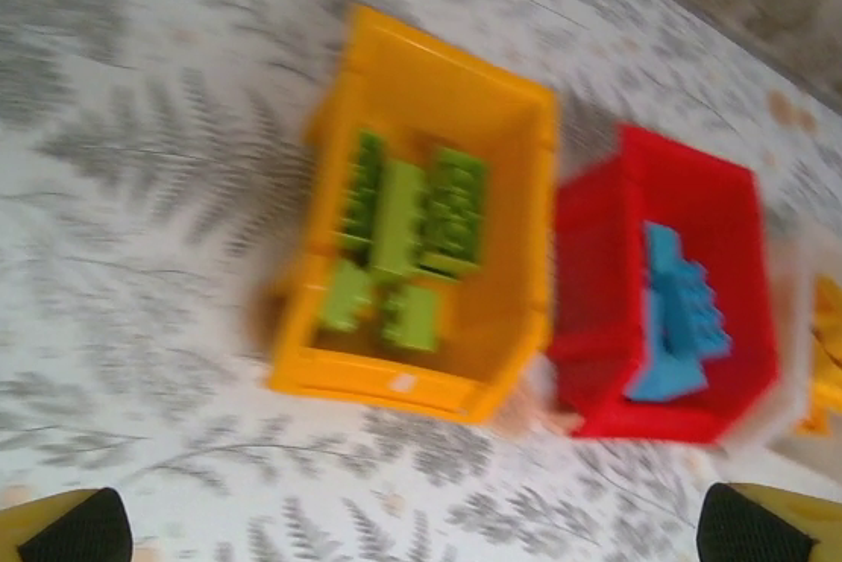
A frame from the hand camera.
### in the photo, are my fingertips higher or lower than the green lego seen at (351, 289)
lower

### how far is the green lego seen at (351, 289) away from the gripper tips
approx. 204 millimeters

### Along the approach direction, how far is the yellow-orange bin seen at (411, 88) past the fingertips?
approx. 262 millimeters

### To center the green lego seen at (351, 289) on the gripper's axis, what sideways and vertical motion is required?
27 millimeters left, then 52 millimeters down

